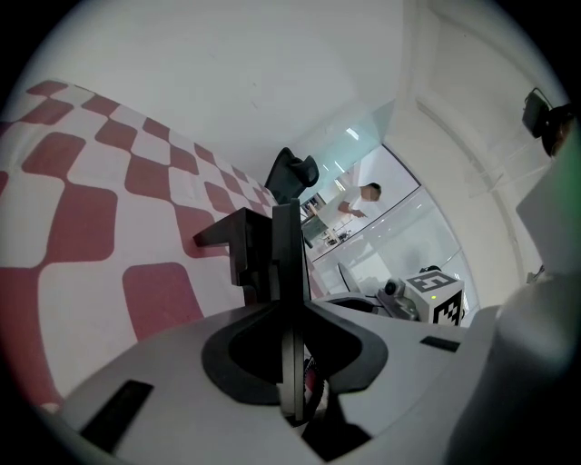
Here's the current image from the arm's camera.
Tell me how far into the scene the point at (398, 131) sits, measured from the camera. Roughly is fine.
Estimated at 1.6 meters.
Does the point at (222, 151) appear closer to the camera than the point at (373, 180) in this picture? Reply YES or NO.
YES
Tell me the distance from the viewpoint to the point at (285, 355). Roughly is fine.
Estimated at 0.1 meters.
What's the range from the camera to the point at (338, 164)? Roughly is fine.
Estimated at 1.8 meters.
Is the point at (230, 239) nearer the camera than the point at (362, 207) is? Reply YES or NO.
YES
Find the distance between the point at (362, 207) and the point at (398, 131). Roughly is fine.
I get 1.5 meters.
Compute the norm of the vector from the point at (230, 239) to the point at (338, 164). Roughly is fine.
It comes to 2.1 meters.
